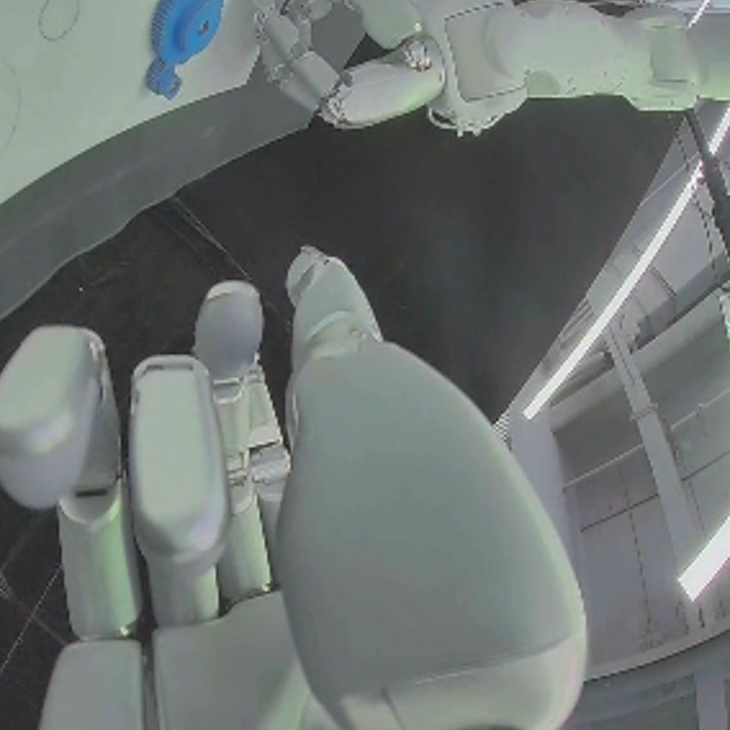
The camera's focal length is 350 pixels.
Input: Distance of pixel 150,70 from the lens? Tell me briefly.
Output: Maybe 7.2 in.
Input: Where along the depth axis is pixel 158,62, counting from the camera? Tell me briefly.
Output: I'd say 7.2 in.
Input: what is distance of pixel 201,255 to the camera
Tell me briefly.
Output: I'd say 34.7 in.
Input: Range to pixel 476,160? Tell me briefly.
Output: I'd say 32.7 in.
Input: What's the depth to pixel 451,165? Tell me briefly.
Output: 33.2 in.
Input: What's the distance from my viewpoint to pixel 505,152? Tell me briefly.
Output: It's roughly 32.1 in from the lens.
Input: I want to know how far pixel 137,281 is from the camera. Tell me briefly.
Output: The camera is 29.2 in from pixel 137,281.
